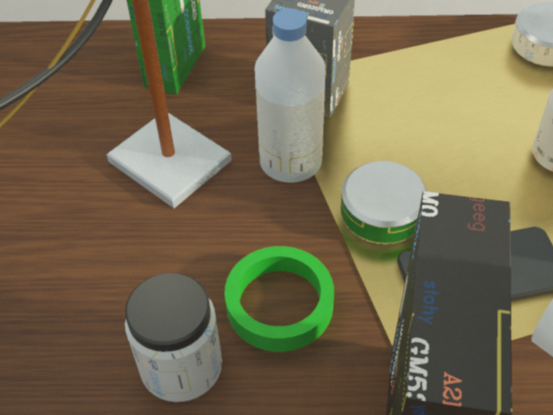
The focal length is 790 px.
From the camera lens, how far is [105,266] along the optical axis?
771 millimetres

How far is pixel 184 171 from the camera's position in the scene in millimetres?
826

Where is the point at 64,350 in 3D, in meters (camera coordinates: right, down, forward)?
(-0.192, 0.129, 0.713)

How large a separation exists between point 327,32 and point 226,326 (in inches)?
12.20

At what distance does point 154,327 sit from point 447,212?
241 mm

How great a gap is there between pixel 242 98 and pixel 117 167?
0.558ft

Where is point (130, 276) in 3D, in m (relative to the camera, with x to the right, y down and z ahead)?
(-0.141, 0.066, 0.763)

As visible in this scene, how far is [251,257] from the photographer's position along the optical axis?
0.74 m

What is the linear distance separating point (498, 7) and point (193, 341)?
915 millimetres

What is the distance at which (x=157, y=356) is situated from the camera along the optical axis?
2.020ft

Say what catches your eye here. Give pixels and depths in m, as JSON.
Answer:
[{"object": "box", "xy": [451, 341], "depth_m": 0.464}, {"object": "can", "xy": [550, 34], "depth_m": 0.920}]

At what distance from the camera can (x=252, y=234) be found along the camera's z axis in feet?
2.60

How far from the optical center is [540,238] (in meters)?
0.77

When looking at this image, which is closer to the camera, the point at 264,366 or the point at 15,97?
the point at 15,97

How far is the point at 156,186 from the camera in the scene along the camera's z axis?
2.673 ft

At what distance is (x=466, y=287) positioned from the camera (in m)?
0.49

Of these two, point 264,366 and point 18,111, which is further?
point 18,111

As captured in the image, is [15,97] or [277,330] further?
[277,330]
